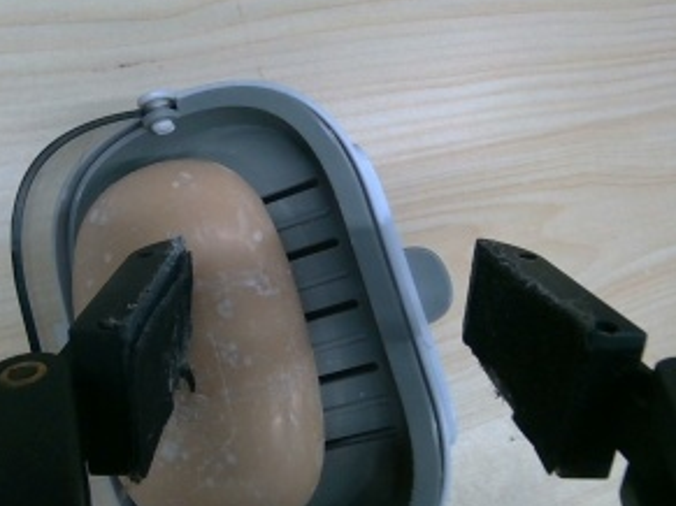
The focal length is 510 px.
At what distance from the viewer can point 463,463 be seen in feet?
0.613

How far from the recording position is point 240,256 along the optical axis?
0.097m

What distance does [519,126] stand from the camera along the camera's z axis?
21.5 centimetres

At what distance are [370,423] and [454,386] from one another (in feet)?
0.228

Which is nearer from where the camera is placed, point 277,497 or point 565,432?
point 565,432

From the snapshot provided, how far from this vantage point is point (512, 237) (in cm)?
20.7

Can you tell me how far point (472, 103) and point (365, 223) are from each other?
0.116 m

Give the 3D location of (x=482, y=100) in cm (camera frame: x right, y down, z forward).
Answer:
(5.8, -6.2, 21.2)

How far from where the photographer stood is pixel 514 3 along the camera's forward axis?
8.83 inches

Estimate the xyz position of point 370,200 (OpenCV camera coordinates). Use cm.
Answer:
(0.7, -1.2, 11.9)

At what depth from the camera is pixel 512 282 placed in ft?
0.288

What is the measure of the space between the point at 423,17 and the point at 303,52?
0.183ft

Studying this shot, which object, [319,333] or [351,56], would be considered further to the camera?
[351,56]

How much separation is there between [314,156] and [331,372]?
55mm

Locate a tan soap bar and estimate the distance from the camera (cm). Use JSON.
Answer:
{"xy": [228, 228], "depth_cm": 9.8}

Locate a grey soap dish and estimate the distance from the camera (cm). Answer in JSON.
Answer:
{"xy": [372, 214], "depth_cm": 11.9}

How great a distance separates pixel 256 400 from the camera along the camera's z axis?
0.310ft

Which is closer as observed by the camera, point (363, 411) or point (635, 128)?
point (363, 411)

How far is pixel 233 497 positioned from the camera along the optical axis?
94 mm
